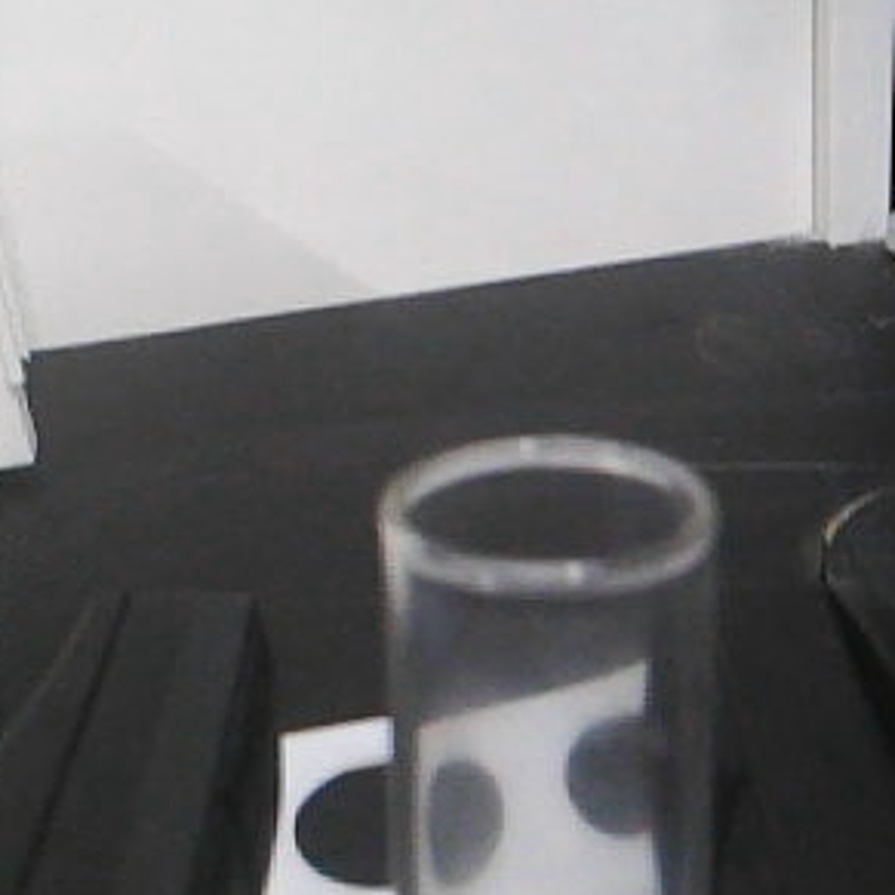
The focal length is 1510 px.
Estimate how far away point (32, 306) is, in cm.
55.0
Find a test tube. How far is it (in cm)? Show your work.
Position in the image: (542, 555)
Edges: (395, 756), (708, 756)
Size in pixels = 708 - 395 = 313 px
Actual size ≈ 1.9 cm
Depth = focal length · actual size / size in pixels = 1510 · 1.9 / 313 = 9.2 cm
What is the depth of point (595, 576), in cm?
8.7
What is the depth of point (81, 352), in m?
0.551
